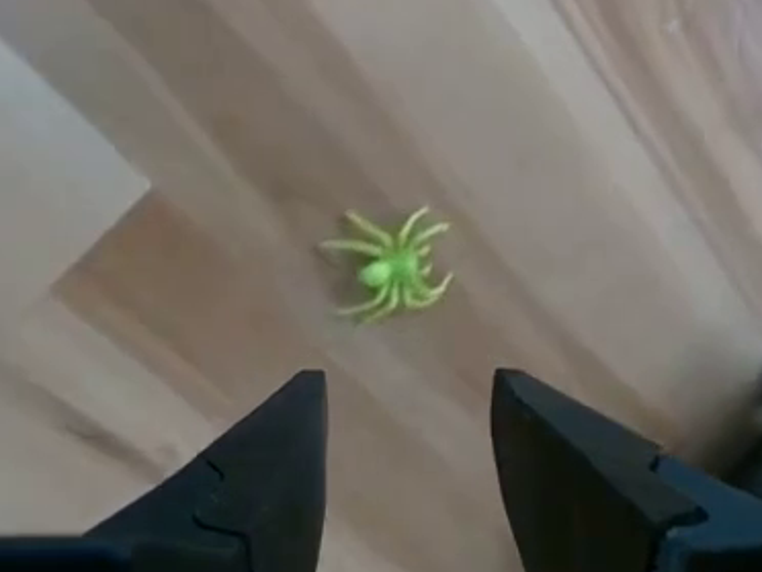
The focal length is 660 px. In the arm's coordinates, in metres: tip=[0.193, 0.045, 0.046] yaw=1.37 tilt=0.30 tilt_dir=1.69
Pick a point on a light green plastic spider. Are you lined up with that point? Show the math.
Light green plastic spider: pixel (390, 269)
Spot straight below the gripper: (332, 295)
Gap right in the image ≈ 0.015 m
Gap up in the image ≈ 0.006 m
Image right, in the arm's axes = (cos(yaw), sin(yaw)) = (cos(1.37), sin(1.37)) = (0.199, 0.980)
Image up, in the arm's axes = (-sin(yaw), cos(yaw)) = (-0.980, 0.199)
Move = gap right × image right + gap up × image up = 0.015 × (0.199, 0.980) + 0.006 × (-0.980, 0.199) = (-0.003, 0.016) m
Goal = tip + move = (0.193, 0.045) + (-0.003, 0.016) = (0.190, 0.061) m
Length of the move = √((-0.003)² + 0.016²) = 0.016 m
Lined up (within 0.02 m)? 0.016 < 0.02, so yes
